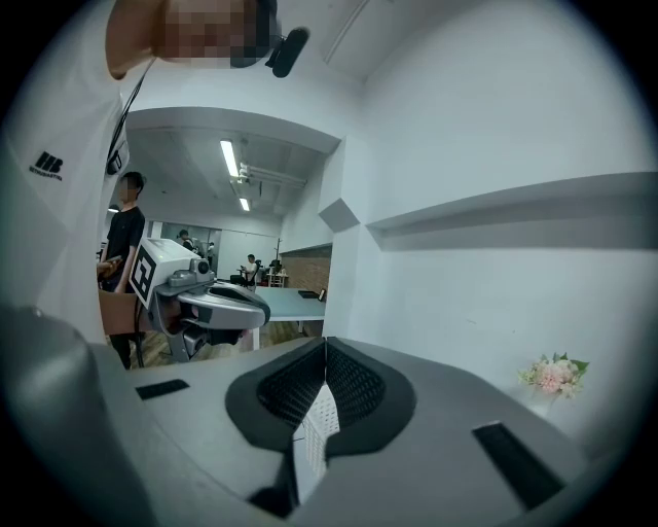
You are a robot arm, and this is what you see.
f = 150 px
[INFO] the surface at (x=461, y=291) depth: 1.8 ft
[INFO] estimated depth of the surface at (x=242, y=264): 16.8 ft
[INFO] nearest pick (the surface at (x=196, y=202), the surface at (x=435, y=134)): the surface at (x=435, y=134)
